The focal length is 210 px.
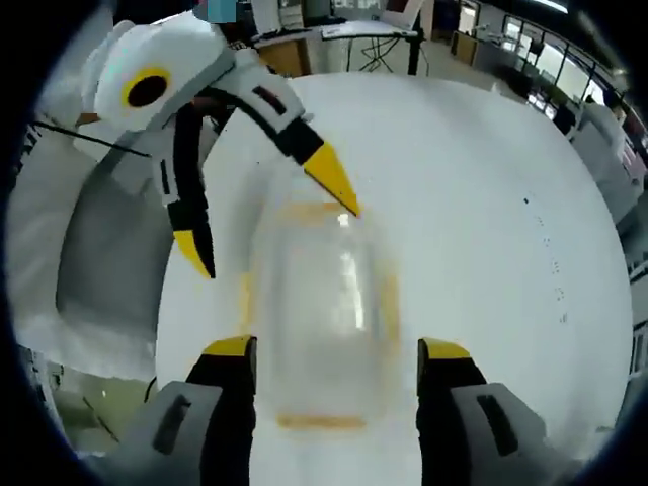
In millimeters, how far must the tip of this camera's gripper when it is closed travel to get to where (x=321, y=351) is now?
90

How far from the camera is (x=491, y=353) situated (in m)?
0.17

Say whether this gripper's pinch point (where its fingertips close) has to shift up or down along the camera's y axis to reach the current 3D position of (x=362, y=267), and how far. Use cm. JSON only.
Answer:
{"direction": "up", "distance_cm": 3.2}

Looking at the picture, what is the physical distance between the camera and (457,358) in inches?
3.00

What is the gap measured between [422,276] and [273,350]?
0.591ft

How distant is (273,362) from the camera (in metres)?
0.20

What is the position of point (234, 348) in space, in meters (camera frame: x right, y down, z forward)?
(-0.048, 0.050, 0.089)

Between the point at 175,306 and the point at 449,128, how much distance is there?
1.843 ft

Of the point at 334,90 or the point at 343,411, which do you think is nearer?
the point at 343,411

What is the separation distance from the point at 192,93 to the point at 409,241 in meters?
0.25

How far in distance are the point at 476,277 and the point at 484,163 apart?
0.736 ft

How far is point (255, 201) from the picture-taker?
0.29 m

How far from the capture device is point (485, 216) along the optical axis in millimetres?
247

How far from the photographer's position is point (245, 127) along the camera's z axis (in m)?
0.38

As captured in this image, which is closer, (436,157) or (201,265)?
(201,265)

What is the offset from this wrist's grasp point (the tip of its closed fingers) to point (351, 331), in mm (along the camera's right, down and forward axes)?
(9, 31, 77)

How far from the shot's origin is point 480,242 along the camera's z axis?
0.23 m

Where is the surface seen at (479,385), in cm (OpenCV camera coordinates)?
(5.5, 5.2, 5.3)

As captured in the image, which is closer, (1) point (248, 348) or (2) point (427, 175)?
(1) point (248, 348)

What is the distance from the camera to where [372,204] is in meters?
0.27

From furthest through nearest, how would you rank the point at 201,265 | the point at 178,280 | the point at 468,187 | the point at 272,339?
the point at 468,187 > the point at 178,280 > the point at 272,339 > the point at 201,265

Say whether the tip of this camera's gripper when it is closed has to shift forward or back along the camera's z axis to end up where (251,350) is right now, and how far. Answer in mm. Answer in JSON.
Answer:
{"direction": "back", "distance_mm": 36}

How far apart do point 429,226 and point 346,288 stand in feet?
0.42

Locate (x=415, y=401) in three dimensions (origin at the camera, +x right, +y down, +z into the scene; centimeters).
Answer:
(8.6, 15.9, 16.5)

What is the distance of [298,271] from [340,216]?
0.09 metres

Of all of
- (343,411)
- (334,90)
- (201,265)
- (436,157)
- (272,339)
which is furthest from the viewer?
(334,90)

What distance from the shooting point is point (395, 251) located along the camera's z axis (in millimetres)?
238
